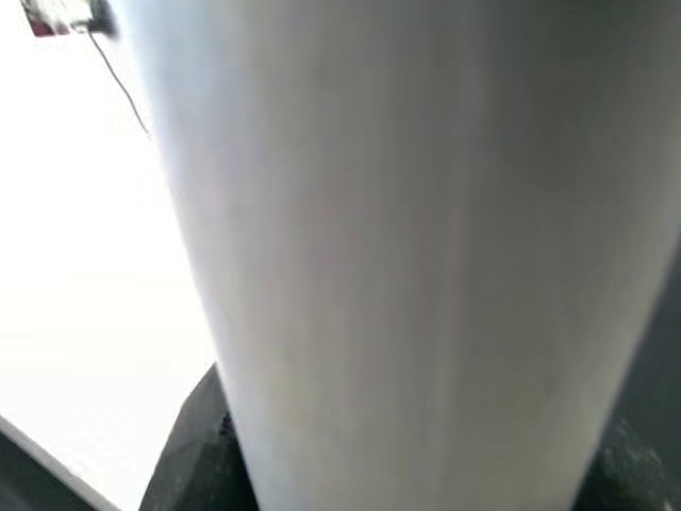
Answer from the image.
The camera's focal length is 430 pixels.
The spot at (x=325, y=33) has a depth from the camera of 38 millimeters.
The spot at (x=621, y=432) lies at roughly 65 millimeters from the camera.
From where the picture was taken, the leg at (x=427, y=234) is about 43 millimeters away.
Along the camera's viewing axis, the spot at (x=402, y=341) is 48 millimeters out.
